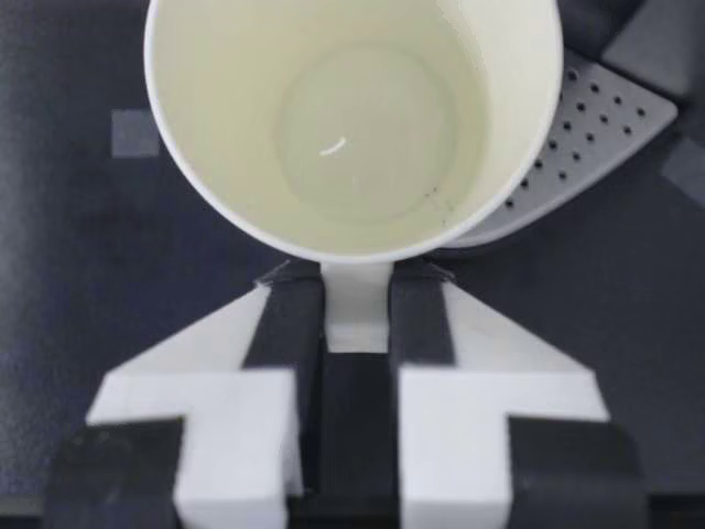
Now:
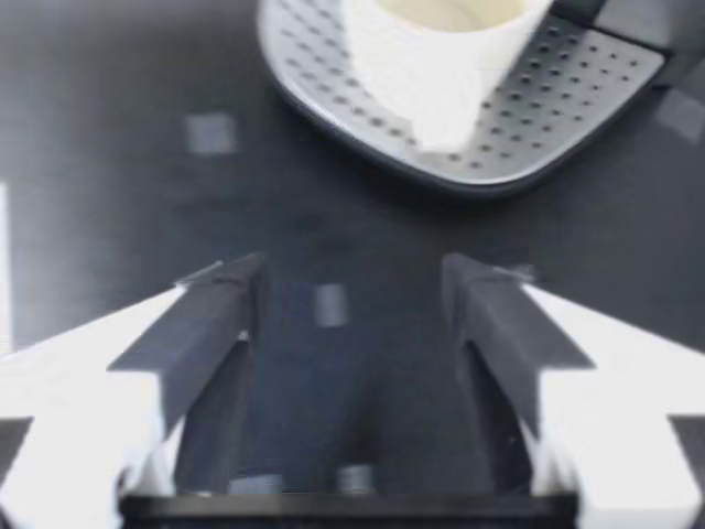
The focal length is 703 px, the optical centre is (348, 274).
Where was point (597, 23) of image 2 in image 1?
[606, 58]
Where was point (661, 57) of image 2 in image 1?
[675, 109]
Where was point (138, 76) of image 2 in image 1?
[54, 53]
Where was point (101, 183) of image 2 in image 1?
[0, 180]
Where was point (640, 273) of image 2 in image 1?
[613, 356]
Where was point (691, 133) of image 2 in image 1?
[699, 194]
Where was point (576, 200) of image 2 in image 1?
[552, 260]
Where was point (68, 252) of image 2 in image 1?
out of view
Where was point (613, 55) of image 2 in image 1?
[617, 100]
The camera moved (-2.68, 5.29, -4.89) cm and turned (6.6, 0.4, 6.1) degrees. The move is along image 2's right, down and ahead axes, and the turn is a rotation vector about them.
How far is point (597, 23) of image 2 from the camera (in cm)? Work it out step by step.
In image 1: (606, 58)
Lens distortion: small
With the camera's turn undone = (606, 58) rotated by (-6.6, -0.4, -6.1) degrees = (573, 119)
Shift in y = 119 - 23 = 96 px
Pixels from centre = 119 - 274 = -155 px
Depth = (focal length * move down - pixels from centre * move ahead) / shift = (703 * 5.29 - (-155) * (-4.89)) / 96 = (3718.87 - 757.95) / 96 = 2960.92 / 96 = 30.8 cm
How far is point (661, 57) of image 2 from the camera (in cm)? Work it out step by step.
In image 1: (675, 109)
Lens distortion: small
With the camera's turn undone = (675, 109) rotated by (-6.6, -0.4, -6.1) degrees = (647, 160)
Shift in y = 160 - 57 = 103 px
Pixels from centre = 160 - 274 = -114 px
Depth = (focal length * move down - pixels from centre * move ahead) / shift = (703 * 5.29 - (-114) * (-4.89)) / 103 = (3718.87 - 557.46) / 103 = 3161.41 / 103 = 30.7 cm
